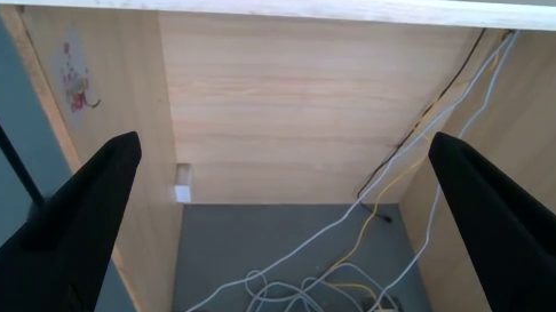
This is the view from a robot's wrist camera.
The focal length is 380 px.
distance from pixel (230, 118) to pixel (309, 24) (cm) ... 32.1
lens-to-pixel (208, 73) distance (cm) ... 91.7
pixel (309, 24) z-depth (cm) ... 85.4
measured depth of pixel (511, 40) (cm) ... 87.1
pixel (350, 50) depth from viewpoint (cm) ... 91.4
farther item, pixel (230, 118) vs pixel (411, 161) ... pixel (411, 161)
camera range to pixel (243, 137) (cm) ... 108.3
